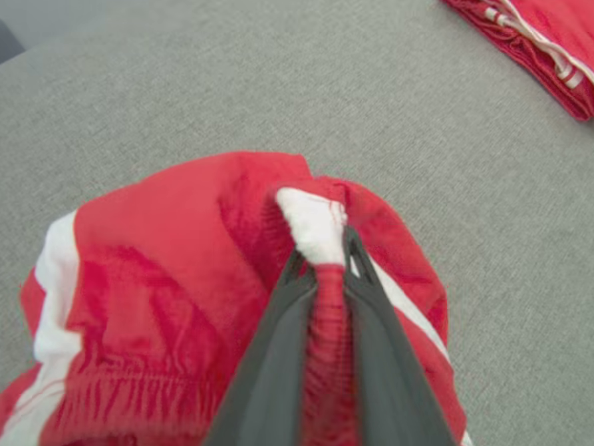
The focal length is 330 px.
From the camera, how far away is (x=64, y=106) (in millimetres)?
201

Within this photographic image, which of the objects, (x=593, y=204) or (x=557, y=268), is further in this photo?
(x=593, y=204)

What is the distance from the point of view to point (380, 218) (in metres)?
0.129

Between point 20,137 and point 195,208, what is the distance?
0.493 ft

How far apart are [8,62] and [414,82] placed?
0.908 feet

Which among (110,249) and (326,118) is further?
(326,118)

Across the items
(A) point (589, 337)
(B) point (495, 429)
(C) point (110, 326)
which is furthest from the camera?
(A) point (589, 337)

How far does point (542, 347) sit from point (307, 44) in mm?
250

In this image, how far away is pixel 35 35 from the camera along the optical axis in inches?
17.54

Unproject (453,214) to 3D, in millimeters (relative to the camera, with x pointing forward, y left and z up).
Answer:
(195, -97, 6)

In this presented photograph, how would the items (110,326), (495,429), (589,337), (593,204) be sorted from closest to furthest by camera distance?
(110,326) → (495,429) → (589,337) → (593,204)

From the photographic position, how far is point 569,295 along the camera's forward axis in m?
0.190

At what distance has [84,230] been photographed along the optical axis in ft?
0.404

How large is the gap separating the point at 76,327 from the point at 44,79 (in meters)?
0.186

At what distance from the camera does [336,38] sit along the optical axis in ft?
0.785

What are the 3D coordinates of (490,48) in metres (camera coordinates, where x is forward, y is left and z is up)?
(0.255, -0.161, 0.146)

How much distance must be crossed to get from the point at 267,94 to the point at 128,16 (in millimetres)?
129

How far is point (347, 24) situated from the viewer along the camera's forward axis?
24.7cm

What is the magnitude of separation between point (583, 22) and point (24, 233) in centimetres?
44.4

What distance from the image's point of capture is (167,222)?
115 mm

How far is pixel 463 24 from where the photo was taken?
0.262 meters

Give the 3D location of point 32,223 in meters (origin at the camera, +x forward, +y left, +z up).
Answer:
(0.171, 0.135, 0.000)

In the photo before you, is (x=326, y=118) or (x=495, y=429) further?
(x=326, y=118)
